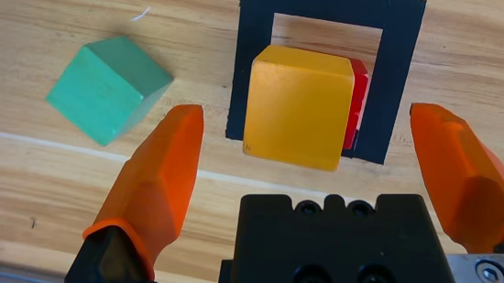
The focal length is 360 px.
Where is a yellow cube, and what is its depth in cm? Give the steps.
Location: (300, 89)
Edges: (248, 98), (347, 115)
Size in the image = √((347 - 248)² + (115 - 98)²) = 100 px
Physical size ≈ 3.8 cm
Depth = focal length × physical size / size in the image = 360 × 3.8 / 100 = 13.7 cm
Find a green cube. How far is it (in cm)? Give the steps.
Location: (113, 83)
Edges: (77, 125), (141, 48)
Size in the image = √((141 - 77)² + (125 - 48)²) = 100 px
Physical size ≈ 5.5 cm
Depth = focal length × physical size / size in the image = 360 × 5.5 / 100 = 19.8 cm
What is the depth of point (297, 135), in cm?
13.8
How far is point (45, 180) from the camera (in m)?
0.253
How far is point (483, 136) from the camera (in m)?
0.216
